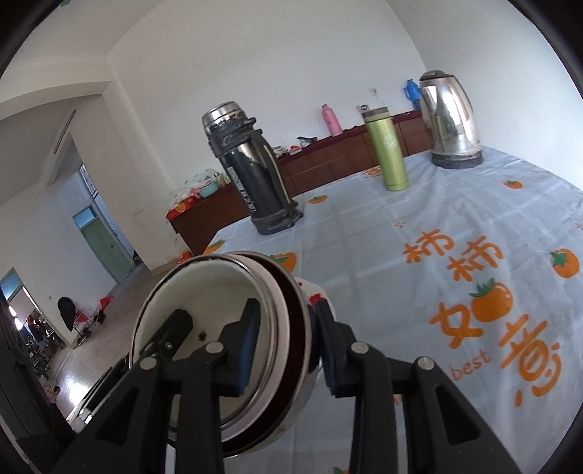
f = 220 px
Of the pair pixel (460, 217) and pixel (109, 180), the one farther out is pixel (109, 180).
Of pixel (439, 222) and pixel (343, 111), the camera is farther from pixel (343, 111).
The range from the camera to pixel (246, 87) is 6.5 ft.
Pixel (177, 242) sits 10.2 ft from the camera.
